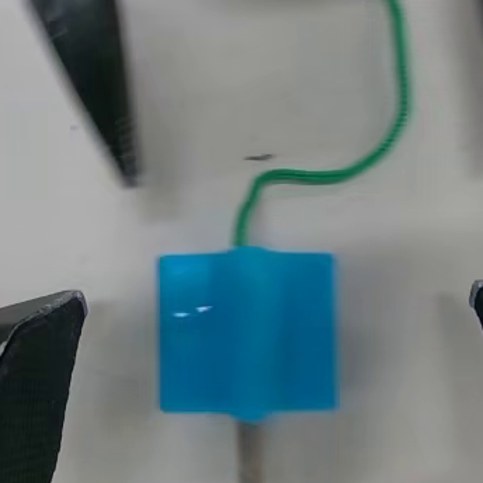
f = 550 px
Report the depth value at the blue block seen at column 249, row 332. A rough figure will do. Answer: 4 in
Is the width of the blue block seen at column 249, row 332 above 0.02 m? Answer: yes
